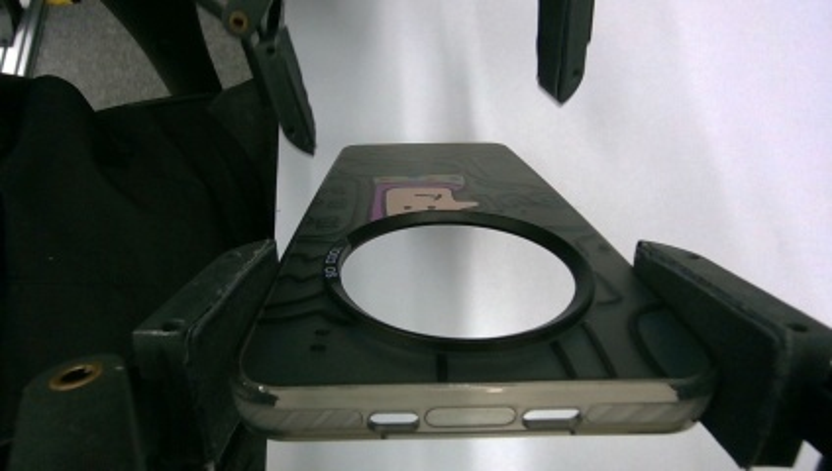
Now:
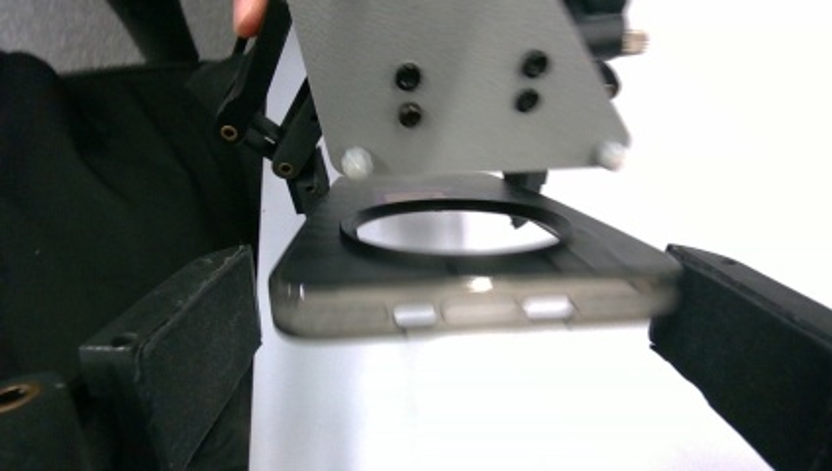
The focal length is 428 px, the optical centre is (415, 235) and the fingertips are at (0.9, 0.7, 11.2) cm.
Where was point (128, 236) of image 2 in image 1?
[143, 245]
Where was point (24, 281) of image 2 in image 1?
[37, 286]
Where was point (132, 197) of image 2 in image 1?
[149, 207]
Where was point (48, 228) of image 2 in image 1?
[63, 235]
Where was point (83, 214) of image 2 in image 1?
[99, 223]
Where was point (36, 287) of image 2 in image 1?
[48, 292]
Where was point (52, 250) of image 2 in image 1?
[65, 257]
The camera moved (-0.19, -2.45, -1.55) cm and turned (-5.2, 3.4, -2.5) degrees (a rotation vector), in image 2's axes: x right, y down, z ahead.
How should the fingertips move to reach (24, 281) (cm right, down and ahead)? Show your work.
In image 1: (37, 286)
Lens distortion: small
Without the rotation = (37, 286) rotated by (5.2, -3.4, 2.5) degrees = (-10, 231)
Disparity in y = 231 - 281 = -50 px
Pixels from centre = 231 - 235 = -4 px
Depth = (focal length · move down - pixels from centre · move ahead) / disparity = (428 · (-2.45) - (-4) · (-1.55)) / (-50) = (-1048.6 - 6.2) / (-50) = -1054.8 / (-50) = 21.1 cm
Right of the camera = (x - centre x) · depth / focal length = (24 - 415) · 21.1 / 428 = -19.3 cm
Down from the camera = (y - centre y) · depth / focal length = (281 - 235) · 21.1 / 428 = 2.3 cm
From the fingertips = (right, down, depth) - fingertips = (-19.3, 2.3, 21.1) - (0.9, 0.7, 11.2) = (-20.2, 1.6, 9.9) cm
Between the fingers? no
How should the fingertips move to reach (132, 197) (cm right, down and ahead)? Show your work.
In image 1: (149, 207)
Lens distortion: small
Without the rotation = (149, 207) rotated by (5.2, -3.4, 2.5) degrees = (111, 153)
Disparity in y = 153 - 197 = -44 px
Pixels from centre = 153 - 235 = -82 px
Depth = (focal length · move down - pixels from centre · move ahead) / disparity = (428 · (-2.45) - (-82) · (-1.55)) / (-44) = (-1048.6 - 127.1) / (-44) = -1175.7 / (-44) = 26.7 cm
Right of the camera ≈ -17.8 cm
Down from the camera ≈ -2.4 cm
From the fingertips = (right, down, depth) - fingertips = (-17.8, -2.4, 26.7) - (0.9, 0.7, 11.2) = (-18.7, -3.1, 15.5) cm
Between the fingers? no
